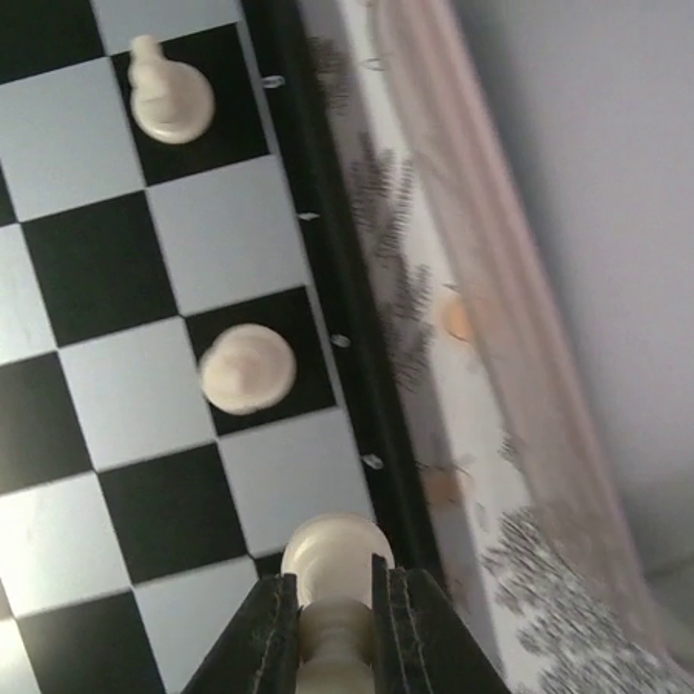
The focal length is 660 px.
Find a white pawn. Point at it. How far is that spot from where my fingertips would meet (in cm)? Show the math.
Where the fingertips would meet: pixel (346, 611), depth ≈ 9.5 cm
White pawn: pixel (173, 107), depth ≈ 14.7 cm
Forward = object depth - fingertip depth = 14.7 - 9.5 = 5.2 cm
Right of the fingertips ≈ -3.7 cm
Down from the fingertips ≈ -9.4 cm
Distance = sqrt(forward^2 + right^2 + down^2) = sqrt(5.2^2 + (-3.7)^2 + (-9.4)^2) = 11.4 cm
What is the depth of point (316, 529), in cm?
11.5
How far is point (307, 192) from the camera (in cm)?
15.9
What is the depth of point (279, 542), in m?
0.169
